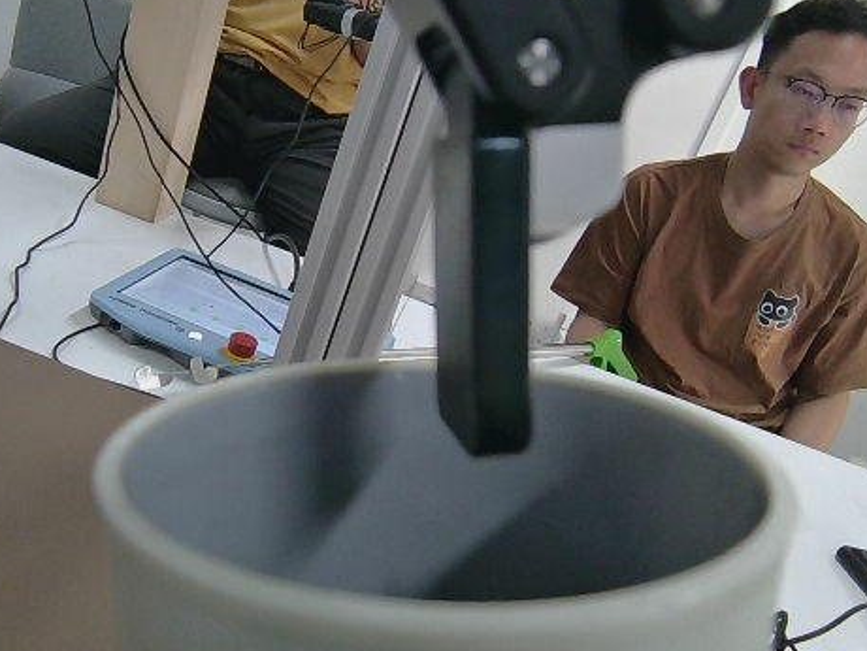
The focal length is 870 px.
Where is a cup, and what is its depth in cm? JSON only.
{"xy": [364, 612], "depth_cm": 8.3}
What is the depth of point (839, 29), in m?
1.300
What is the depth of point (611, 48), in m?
0.102
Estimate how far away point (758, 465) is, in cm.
12.4
